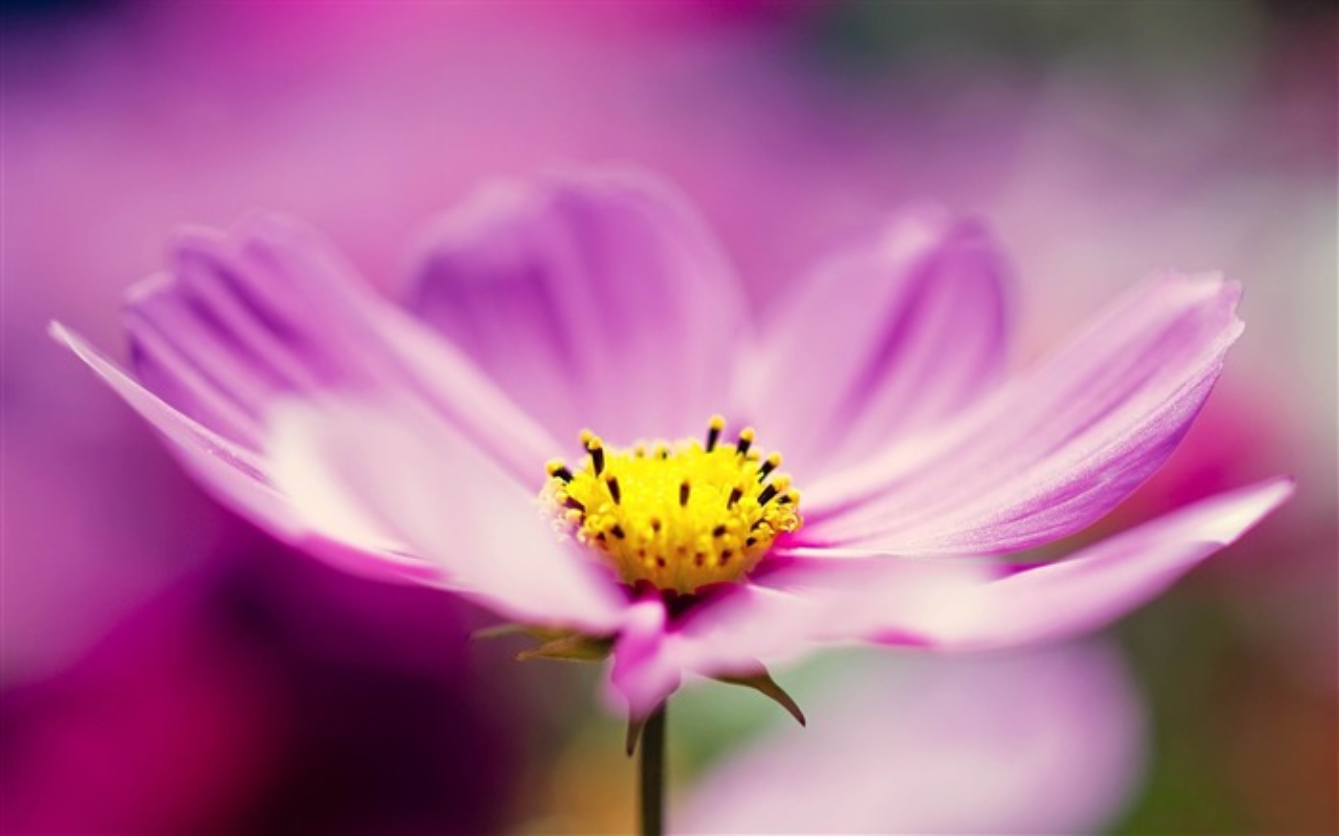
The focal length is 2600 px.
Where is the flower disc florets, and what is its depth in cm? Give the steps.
Location: (676, 507)
Opposite edges: (549, 500), (798, 511)
Size in pixels = √((798 - 549)² + (511 - 500)²) = 249 px
Physical size ≈ 1.5 cm
Distance from the camera = focal length · physical size / size in pixels = 2600 · 1.5 / 249 = 15.7 cm
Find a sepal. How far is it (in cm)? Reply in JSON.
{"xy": [766, 689], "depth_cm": 12.8}
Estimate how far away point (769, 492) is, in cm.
16.2
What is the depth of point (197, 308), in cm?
15.7
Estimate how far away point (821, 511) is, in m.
0.17
